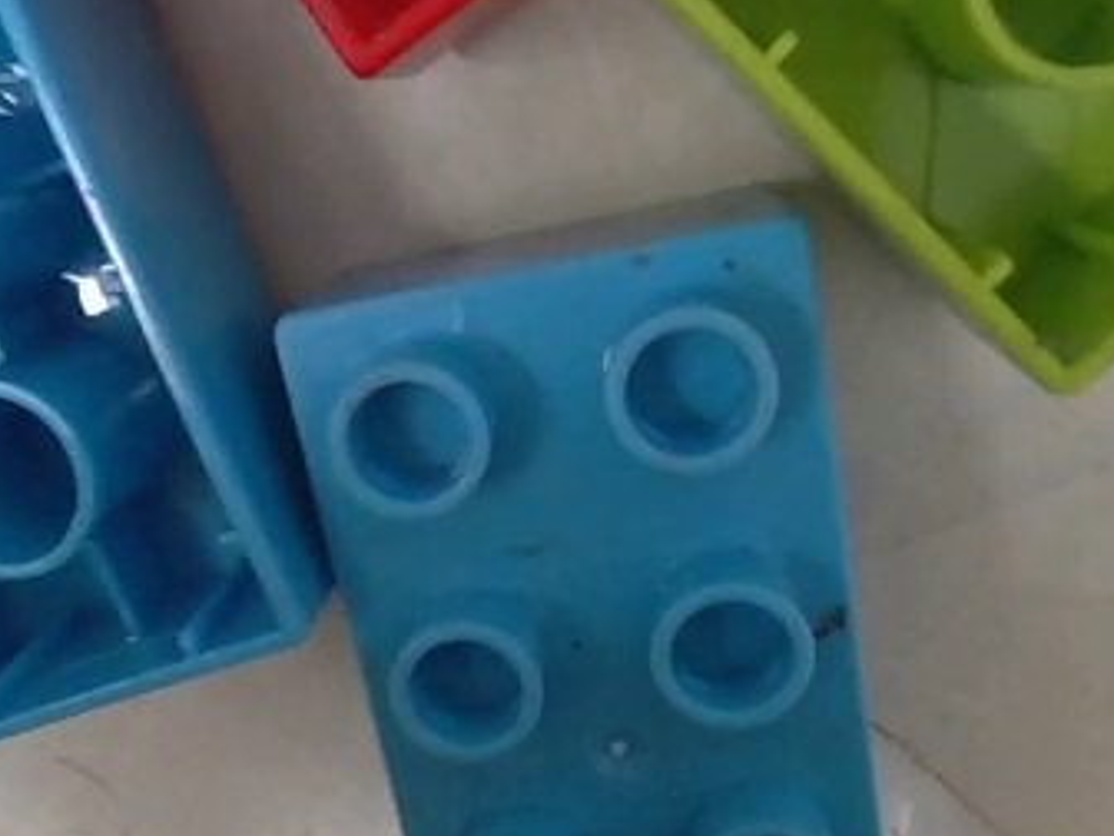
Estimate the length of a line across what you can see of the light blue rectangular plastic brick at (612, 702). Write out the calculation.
Physical size ≈ 3.0 cm
Edges: (386, 752), (852, 651)
Apparent size = √((852 - 386)² + (752 - 651)²) = 477 px
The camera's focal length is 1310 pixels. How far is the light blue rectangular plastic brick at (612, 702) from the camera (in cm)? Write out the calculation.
Distance = focal length · physical size / apparent size = 1310 · 3.0 / 477 = 8.2 cm
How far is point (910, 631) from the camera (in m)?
0.098
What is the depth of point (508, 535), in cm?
8.0
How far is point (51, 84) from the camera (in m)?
0.070
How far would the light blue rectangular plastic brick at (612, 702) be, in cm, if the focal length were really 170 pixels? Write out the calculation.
Distance = focal length · physical size / apparent size = 170 · 3.0 / 477 = 1.1 cm
